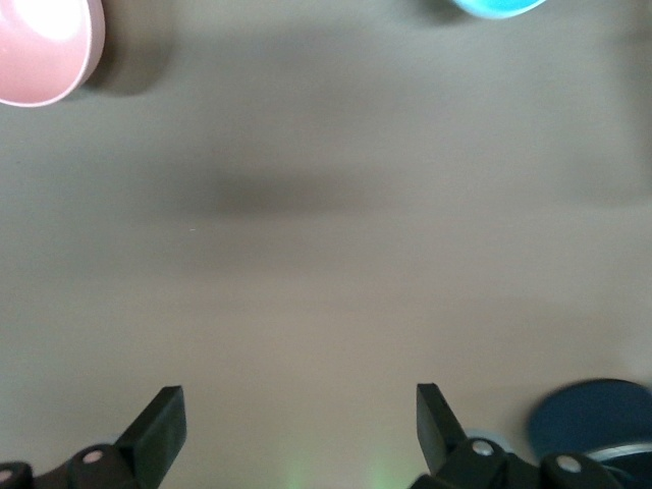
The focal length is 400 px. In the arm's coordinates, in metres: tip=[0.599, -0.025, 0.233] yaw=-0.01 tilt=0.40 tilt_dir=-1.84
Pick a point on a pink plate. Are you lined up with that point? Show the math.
Pink plate: at (51, 38)
Where the gripper would land: (340, 186)
Error right in the image ≈ -0.240 m
Error up in the image ≈ 0.129 m
Image right, in the arm's axes = (cos(yaw), sin(yaw)) = (cos(-0.01), sin(-0.01)) = (1.000, -0.010)
Image up, in the arm's axes = (-sin(yaw), cos(yaw)) = (0.010, 1.000)
Move = error right × image right + error up × image up = -0.240 × (1.000, -0.010) + 0.129 × (0.010, 1.000) = (-0.239, 0.131) m
Target = tip + move = (0.599, -0.025) + (-0.239, 0.131) = (0.360, 0.106) m
Length of the move = √((-0.239)² + 0.131²) = 0.273 m
Lined up (within 0.02 m)? 0.273 ≥ 0.02, so no
